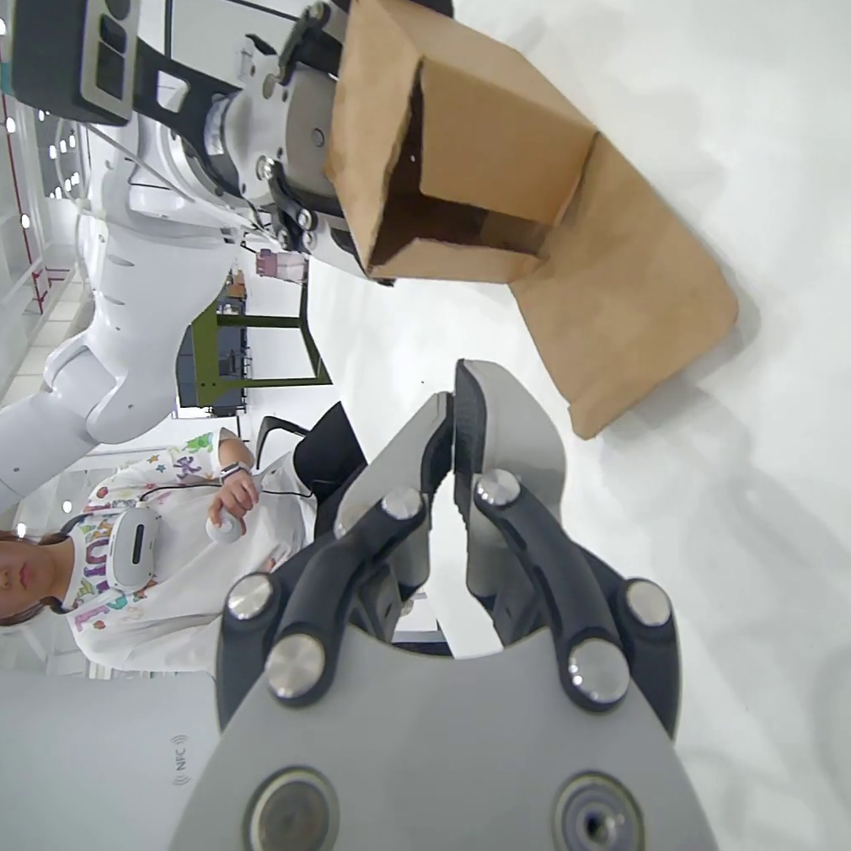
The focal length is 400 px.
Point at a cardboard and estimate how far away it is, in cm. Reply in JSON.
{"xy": [455, 147], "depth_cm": 13.3}
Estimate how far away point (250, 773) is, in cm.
4.6
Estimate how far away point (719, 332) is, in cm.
12.2
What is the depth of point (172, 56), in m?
1.177
